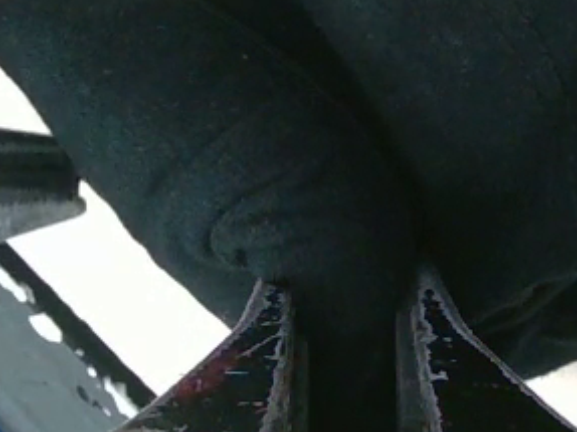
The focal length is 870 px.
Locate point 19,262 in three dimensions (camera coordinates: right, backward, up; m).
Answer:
(-0.073, -0.251, -0.012)

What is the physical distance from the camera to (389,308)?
0.115 m

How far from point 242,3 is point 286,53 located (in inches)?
0.42

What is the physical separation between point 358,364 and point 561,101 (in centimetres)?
4.2

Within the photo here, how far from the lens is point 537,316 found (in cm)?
12.3

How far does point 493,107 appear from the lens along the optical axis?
10.6 cm

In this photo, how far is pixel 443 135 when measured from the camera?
113 mm

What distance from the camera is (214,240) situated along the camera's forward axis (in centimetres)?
12.5

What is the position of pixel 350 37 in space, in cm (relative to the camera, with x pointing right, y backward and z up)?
(0.9, -11.7, 2.4)

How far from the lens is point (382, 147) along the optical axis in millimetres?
123

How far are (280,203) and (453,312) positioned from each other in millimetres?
27

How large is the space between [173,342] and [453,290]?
0.109m

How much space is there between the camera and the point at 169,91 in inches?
4.88

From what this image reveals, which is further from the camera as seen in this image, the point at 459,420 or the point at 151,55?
the point at 151,55

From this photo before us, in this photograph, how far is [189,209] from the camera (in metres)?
0.125

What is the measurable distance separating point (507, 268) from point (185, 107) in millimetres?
49

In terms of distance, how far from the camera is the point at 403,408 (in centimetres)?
8.4

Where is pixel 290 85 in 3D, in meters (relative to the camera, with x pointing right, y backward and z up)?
(0.001, -0.123, 0.019)

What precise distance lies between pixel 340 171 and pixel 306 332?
25 millimetres

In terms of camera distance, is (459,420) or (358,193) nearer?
(459,420)
